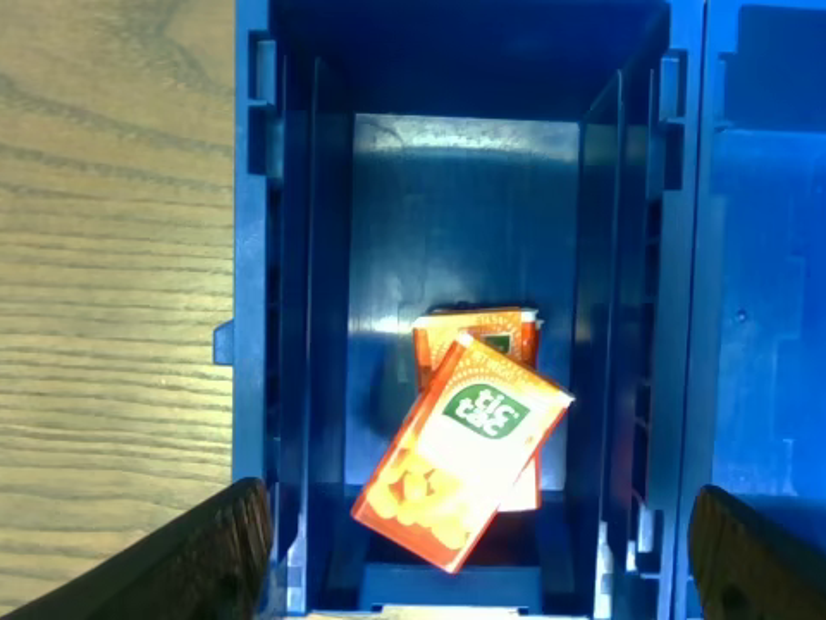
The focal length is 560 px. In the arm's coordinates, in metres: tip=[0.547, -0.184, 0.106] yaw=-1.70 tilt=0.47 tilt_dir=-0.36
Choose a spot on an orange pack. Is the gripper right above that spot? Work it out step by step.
Orange pack: at (465, 452)
Going straight down, the gripper lands at: (458, 436)
Gap right in the image ≈ 0.002 m
Gap up in the image ≈ -0.005 m
Image right, in the arm's axes = (cos(yaw), sin(yaw)) = (cos(-1.70), sin(-1.70)) = (-0.129, -0.992)
Image up, in the arm's axes = (-sin(yaw), cos(yaw)) = (0.992, -0.129)
Move = gap right × image right + gap up × image up = 0.002 × (-0.129, -0.992) + (-0.005) × (0.992, -0.129) = (-0.005, -0.001) m
Goal = tip + move = (0.547, -0.184) + (-0.005, -0.001) = (0.542, -0.185) m
Distance to move = √((-0.005)² + (-0.001)²) = 0.005 m
Lined up (within 0.02 m)? 0.005 < 0.02, so yes
